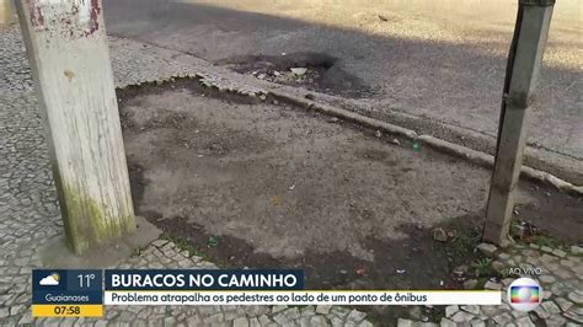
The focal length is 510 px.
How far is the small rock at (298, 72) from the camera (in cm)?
730.1
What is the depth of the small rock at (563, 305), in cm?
286.5
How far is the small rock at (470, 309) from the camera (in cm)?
288.3
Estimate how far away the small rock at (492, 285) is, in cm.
301.8
